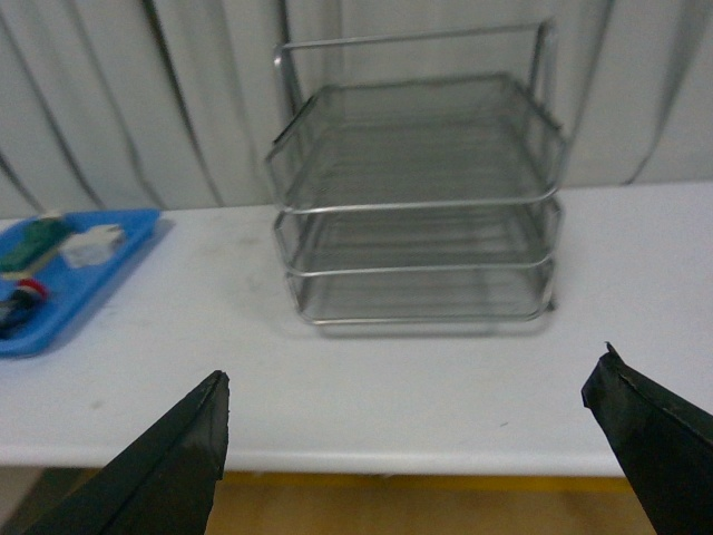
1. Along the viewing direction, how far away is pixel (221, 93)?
0.624 m.
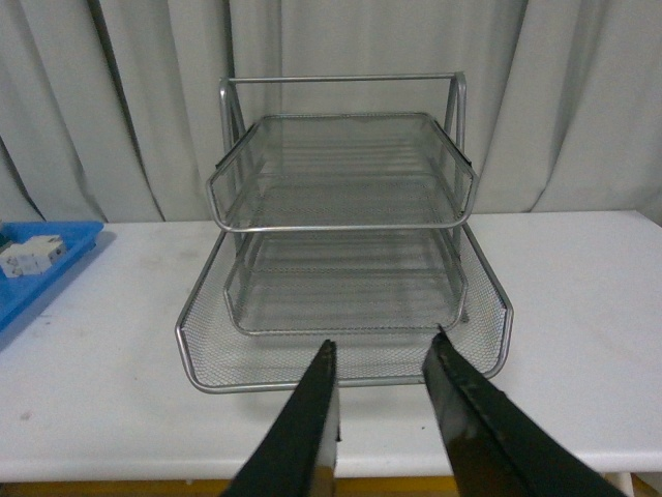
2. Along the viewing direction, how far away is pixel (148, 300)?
0.554 m.
